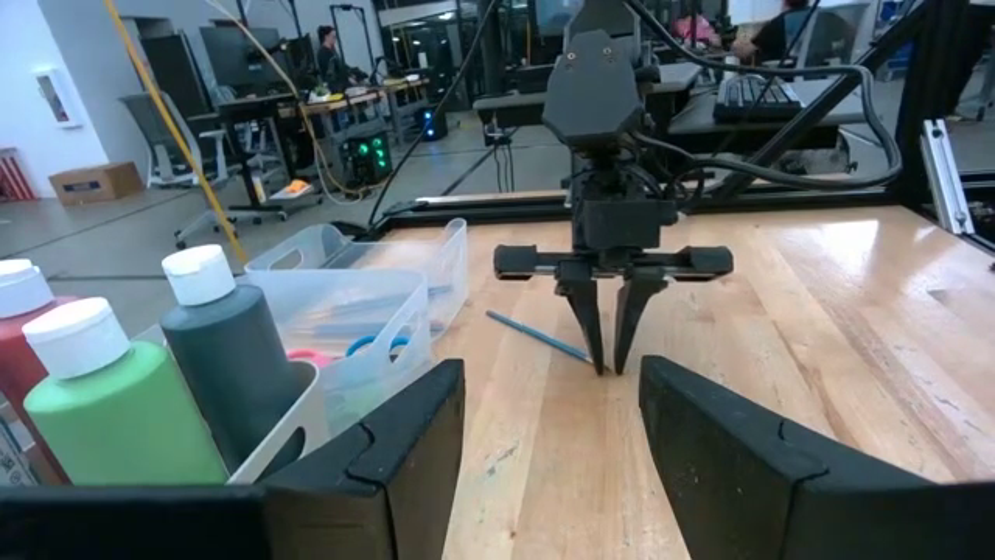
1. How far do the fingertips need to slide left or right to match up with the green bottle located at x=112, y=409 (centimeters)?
Left by 16.0 cm.
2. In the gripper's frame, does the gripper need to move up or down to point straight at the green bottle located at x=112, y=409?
Down.
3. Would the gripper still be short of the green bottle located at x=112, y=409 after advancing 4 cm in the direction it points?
Yes.
